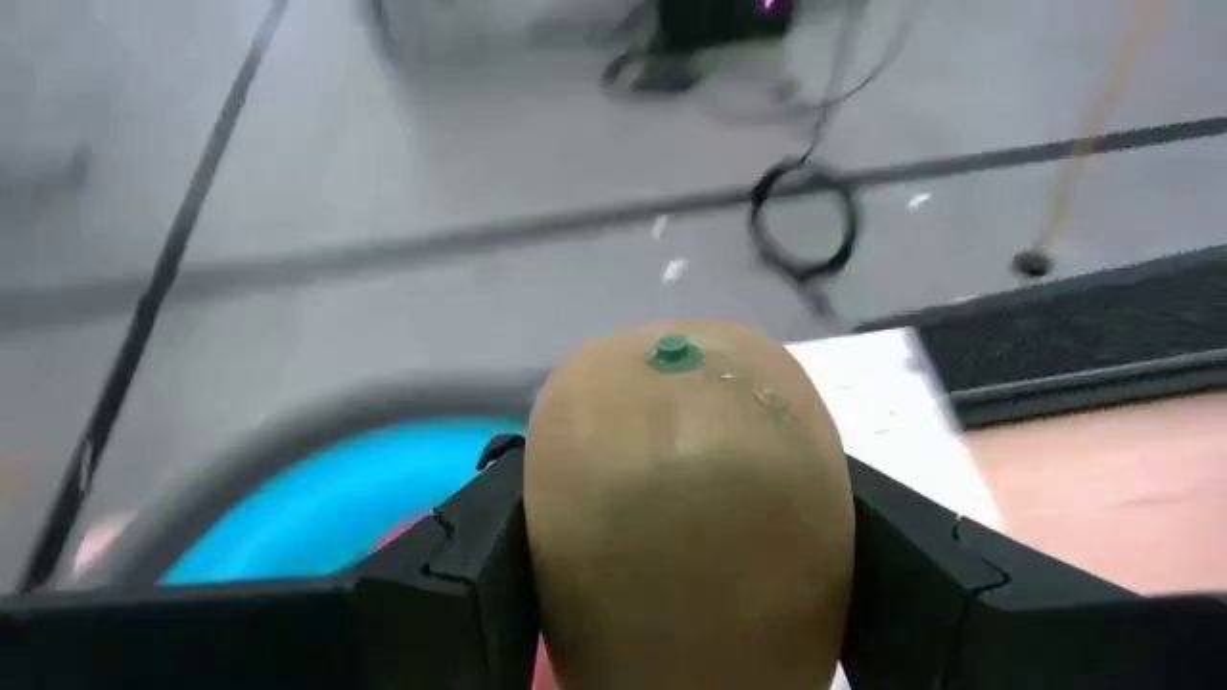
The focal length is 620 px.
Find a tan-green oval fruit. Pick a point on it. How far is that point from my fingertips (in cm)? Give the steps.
Where the fingertips would meet: at (676, 459), depth ≈ 11.0 cm
Tan-green oval fruit: at (687, 497), depth ≈ 7.2 cm
Forward = object depth − fingertip depth = 7.2 − 11.0 = -3.8 cm
Right of the fingertips ≈ -0.2 cm
Down from the fingertips ≈ -0.2 cm
Straight-line distance = √(forward² + right² + down²) = √((-3.8)² + (-0.2)² + (-0.2)²) = 3.8 cm
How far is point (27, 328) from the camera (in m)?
1.698
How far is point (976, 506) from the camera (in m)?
0.250
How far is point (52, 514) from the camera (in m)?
1.368
